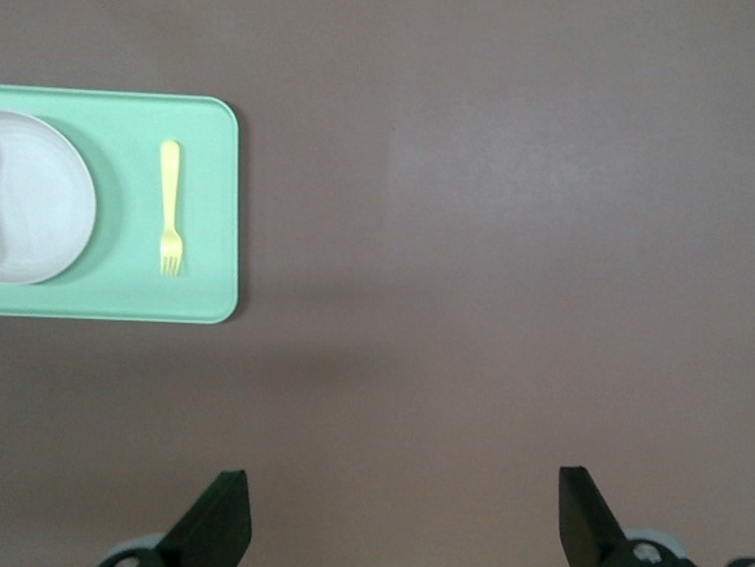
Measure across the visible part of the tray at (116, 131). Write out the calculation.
Physical span ≈ 26.5 cm
Opposite edges: (119, 93), (119, 318)
Apparent span = 318 - 93 = 225 px
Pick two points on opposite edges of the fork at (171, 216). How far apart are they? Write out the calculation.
Physical span ≈ 15.9 cm
Opposite edges: (171, 141), (171, 276)
Apparent span = 276 - 141 = 135 px
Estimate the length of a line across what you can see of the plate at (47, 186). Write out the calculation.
Physical span ≈ 17.8 cm
Opposite edges: (47, 123), (47, 278)
Apparent span = 278 - 123 = 155 px
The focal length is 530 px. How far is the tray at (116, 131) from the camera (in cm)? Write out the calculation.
Depth = focal length * physical span / apparent span = 530 * 26.5 / 225 = 62.4 cm
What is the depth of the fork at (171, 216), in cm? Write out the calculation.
Depth = focal length * physical span / apparent span = 530 * 15.9 / 135 = 62.4 cm
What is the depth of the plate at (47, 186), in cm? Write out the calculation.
Depth = focal length * physical span / apparent span = 530 * 17.8 / 155 = 60.9 cm
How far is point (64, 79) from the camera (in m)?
0.602
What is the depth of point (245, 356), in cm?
65.0
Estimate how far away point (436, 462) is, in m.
0.674
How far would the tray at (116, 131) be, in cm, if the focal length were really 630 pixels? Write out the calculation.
Depth = focal length * physical span / apparent span = 630 * 26.5 / 225 = 74.2 cm
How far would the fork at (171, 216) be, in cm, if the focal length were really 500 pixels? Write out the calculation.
Depth = focal length * physical span / apparent span = 500 * 15.9 / 135 = 58.9 cm
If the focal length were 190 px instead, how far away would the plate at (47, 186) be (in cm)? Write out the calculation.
Depth = focal length * physical span / apparent span = 190 * 17.8 / 155 = 21.8 cm
